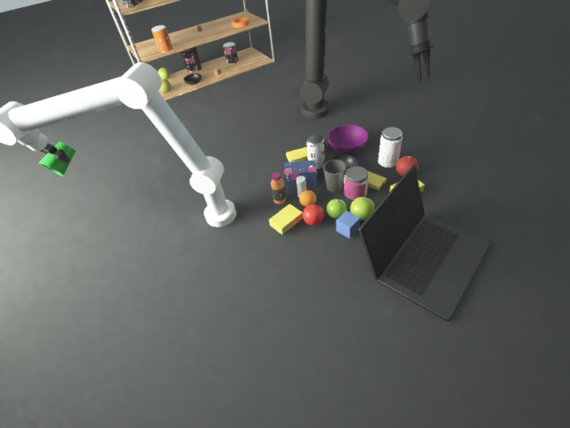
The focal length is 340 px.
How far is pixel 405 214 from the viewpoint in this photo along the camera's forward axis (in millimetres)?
1030

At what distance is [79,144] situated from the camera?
1673 mm

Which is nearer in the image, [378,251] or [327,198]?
[378,251]

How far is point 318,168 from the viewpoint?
134.9 centimetres

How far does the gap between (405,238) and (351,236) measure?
167mm

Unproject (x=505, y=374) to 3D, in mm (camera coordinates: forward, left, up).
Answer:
(784, -510, -370)

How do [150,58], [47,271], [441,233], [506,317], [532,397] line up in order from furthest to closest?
[150,58] > [47,271] > [441,233] > [506,317] > [532,397]

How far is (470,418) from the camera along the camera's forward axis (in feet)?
2.40

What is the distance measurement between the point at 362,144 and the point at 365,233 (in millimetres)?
565

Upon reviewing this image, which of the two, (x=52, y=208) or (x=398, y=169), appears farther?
(x=52, y=208)

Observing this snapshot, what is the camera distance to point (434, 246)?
3.376 ft

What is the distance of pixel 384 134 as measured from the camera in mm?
1234

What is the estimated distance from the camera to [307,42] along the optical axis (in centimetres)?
139.6

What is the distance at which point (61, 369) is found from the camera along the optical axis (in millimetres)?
900

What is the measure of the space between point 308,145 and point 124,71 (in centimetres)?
164.3

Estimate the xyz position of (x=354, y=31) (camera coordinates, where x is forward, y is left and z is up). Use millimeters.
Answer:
(2303, -475, 1237)

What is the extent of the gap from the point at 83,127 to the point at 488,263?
1926 millimetres
